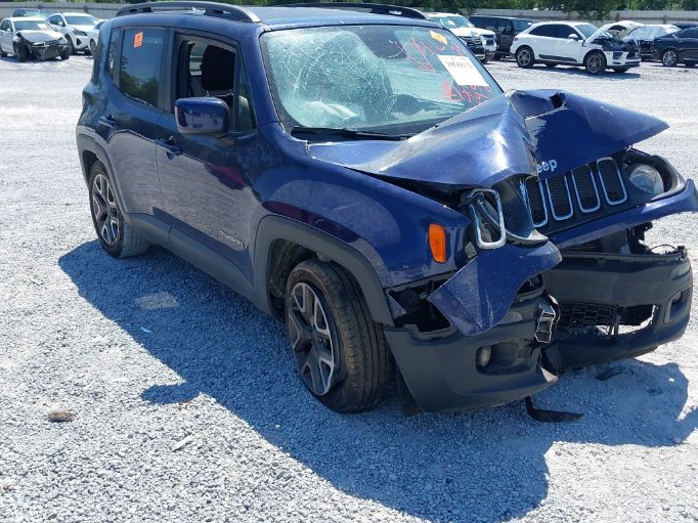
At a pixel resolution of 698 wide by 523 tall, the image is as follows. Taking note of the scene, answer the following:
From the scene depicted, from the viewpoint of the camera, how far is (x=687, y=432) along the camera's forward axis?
12.6 ft

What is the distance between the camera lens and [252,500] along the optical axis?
331cm

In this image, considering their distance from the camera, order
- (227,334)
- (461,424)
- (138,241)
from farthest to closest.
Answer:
(138,241), (227,334), (461,424)

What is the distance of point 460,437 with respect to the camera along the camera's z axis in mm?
3782

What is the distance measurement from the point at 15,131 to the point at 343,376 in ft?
34.6

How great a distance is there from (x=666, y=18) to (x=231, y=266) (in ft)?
166

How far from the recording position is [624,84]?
20983 millimetres

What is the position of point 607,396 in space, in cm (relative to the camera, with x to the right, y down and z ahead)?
(138, 72, 418)

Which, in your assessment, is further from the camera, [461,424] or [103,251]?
[103,251]

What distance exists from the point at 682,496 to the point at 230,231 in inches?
106

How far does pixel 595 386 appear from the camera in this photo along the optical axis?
4.29 m

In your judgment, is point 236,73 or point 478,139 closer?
point 478,139

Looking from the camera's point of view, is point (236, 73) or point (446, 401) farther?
point (236, 73)

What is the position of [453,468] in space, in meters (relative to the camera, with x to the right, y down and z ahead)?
(0.48, 0.94, 3.54)

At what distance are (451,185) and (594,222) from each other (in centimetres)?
102

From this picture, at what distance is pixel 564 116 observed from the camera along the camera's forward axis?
4410mm

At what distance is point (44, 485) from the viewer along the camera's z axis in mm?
3429

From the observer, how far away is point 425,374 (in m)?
3.45

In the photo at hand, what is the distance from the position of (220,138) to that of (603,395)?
2.53 metres

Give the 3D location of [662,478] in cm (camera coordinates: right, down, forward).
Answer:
(139, 96, 345)

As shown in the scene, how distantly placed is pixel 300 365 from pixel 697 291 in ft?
10.3

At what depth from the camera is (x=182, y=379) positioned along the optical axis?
4.38 meters

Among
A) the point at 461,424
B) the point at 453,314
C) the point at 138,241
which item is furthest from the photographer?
the point at 138,241
